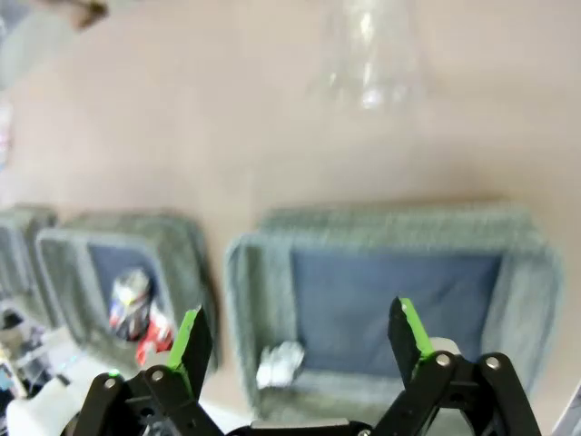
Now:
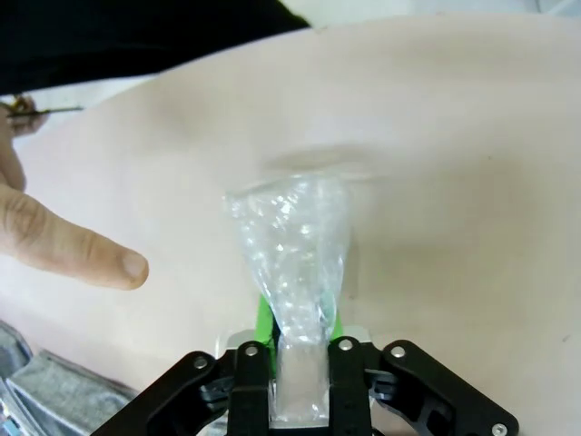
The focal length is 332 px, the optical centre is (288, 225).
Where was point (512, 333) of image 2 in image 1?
[499, 96]
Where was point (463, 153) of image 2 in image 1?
out of view
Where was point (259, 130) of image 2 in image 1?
out of view
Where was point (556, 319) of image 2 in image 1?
[527, 90]
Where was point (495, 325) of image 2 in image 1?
[485, 88]
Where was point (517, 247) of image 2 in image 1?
[488, 37]
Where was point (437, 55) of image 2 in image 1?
out of view
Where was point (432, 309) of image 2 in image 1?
[443, 72]
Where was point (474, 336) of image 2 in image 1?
[473, 95]
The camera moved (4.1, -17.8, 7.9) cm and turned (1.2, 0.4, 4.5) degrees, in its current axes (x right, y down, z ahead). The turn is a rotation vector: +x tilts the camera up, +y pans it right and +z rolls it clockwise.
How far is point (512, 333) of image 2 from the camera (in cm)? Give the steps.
Match in image 1: (499, 96)
Lens distortion: too large to triangulate
Depth ≈ 14.9 cm
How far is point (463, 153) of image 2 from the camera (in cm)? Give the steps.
Match in image 1: out of view, so can't triangulate
Depth ≈ 13.5 cm
